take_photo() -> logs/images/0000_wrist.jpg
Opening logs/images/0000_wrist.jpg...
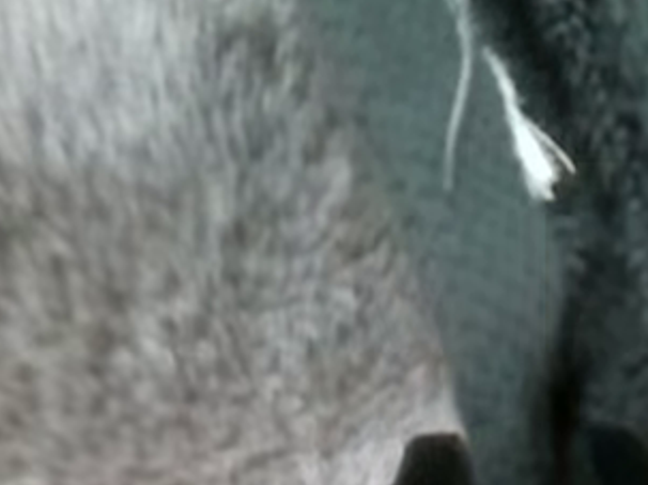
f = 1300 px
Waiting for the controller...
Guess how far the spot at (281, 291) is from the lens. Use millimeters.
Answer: 135 millimeters.
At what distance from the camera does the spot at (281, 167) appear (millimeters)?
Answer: 131 millimeters.
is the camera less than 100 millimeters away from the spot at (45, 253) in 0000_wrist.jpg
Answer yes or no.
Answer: No.
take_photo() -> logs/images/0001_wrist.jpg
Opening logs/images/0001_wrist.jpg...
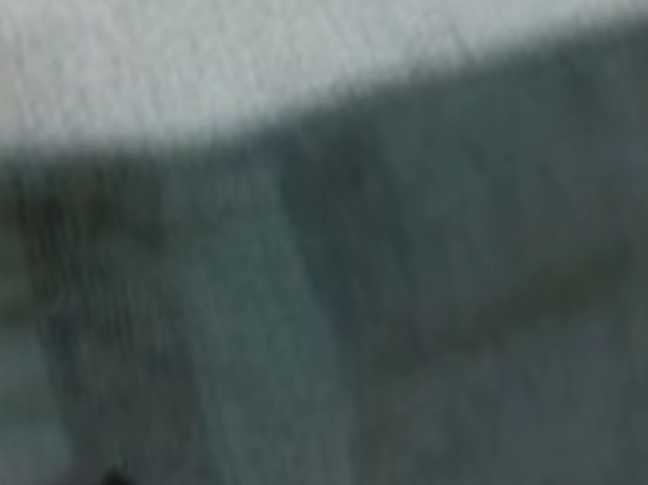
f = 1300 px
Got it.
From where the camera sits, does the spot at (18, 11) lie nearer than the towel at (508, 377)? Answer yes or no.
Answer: Yes.
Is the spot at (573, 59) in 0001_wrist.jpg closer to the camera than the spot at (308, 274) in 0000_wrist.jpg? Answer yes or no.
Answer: No.
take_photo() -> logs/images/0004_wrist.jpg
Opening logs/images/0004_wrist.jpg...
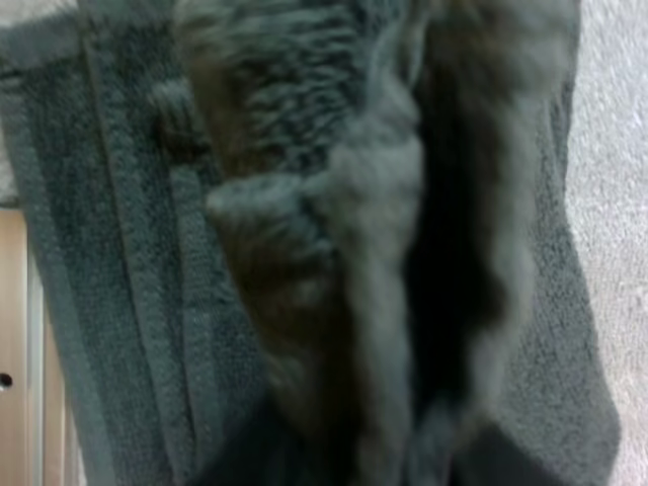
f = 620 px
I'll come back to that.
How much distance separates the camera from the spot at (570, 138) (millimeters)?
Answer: 228 millimeters.
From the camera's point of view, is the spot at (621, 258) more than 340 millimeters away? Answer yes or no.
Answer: No.
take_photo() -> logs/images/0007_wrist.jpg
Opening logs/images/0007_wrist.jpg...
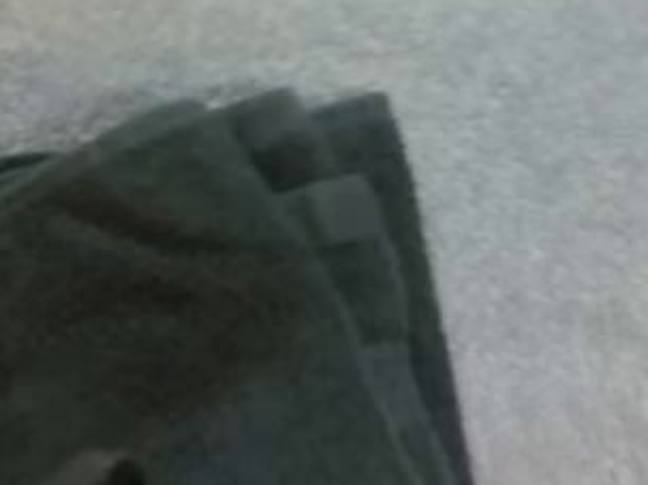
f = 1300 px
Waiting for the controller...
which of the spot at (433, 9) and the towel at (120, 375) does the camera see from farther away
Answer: The spot at (433, 9).
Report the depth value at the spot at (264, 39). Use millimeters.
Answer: 405 millimeters.
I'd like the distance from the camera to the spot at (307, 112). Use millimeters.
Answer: 366 millimeters.
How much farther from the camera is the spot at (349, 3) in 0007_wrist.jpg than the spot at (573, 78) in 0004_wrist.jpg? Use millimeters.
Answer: 185 millimeters.
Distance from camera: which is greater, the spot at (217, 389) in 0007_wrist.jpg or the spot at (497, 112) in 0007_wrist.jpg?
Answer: The spot at (497, 112) in 0007_wrist.jpg.
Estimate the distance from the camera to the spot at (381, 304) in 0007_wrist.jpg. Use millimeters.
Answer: 357 millimeters.
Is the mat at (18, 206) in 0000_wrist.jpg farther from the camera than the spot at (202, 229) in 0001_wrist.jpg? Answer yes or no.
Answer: No.
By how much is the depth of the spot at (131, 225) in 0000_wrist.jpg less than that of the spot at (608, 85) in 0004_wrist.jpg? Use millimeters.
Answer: 96 millimeters.
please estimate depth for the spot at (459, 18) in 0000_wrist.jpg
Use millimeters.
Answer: 109 millimeters.
